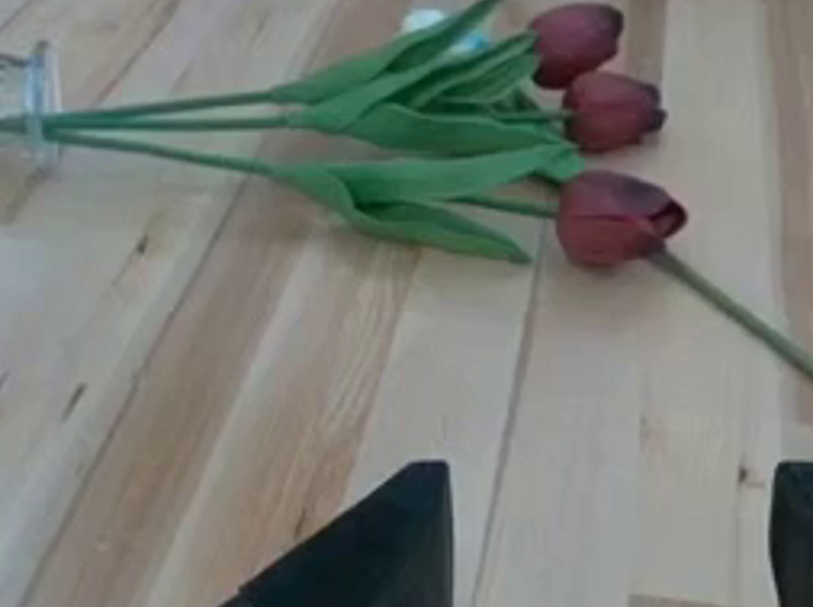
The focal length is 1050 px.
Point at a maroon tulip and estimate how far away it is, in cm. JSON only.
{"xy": [618, 213], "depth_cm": 38.5}
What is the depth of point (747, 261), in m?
0.410
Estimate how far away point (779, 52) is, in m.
0.531
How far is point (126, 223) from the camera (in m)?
0.398
